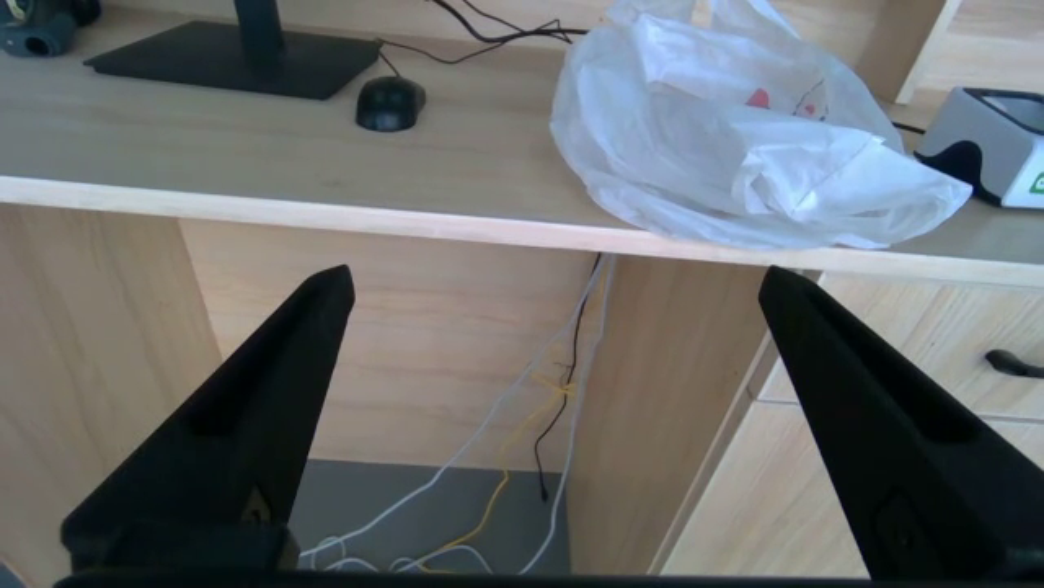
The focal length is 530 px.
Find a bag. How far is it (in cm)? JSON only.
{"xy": [751, 133], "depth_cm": 23.5}
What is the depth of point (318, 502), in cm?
113.0
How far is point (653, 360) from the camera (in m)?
0.660
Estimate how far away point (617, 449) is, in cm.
79.1
